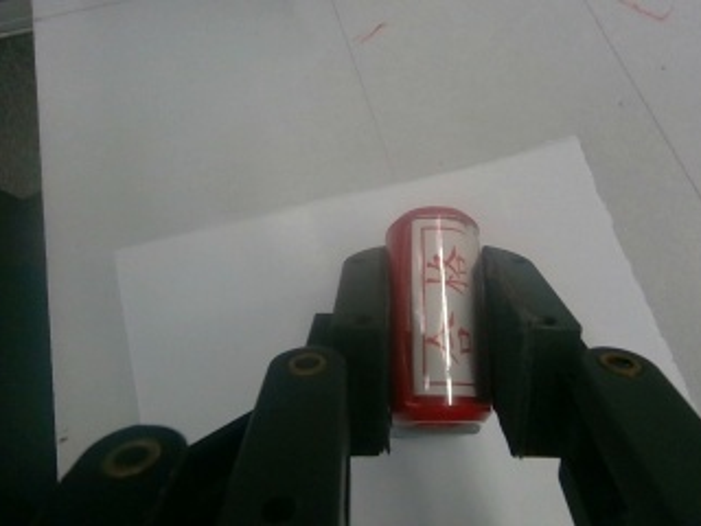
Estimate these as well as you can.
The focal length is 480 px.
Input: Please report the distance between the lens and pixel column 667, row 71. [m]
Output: about 0.159 m
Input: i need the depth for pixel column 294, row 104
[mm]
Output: about 162 mm
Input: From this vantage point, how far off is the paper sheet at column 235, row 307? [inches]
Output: about 5.4 in
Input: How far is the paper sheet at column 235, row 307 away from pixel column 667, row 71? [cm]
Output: about 16.7 cm
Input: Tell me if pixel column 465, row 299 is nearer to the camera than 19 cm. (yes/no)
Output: yes
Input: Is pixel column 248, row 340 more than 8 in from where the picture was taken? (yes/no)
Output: no
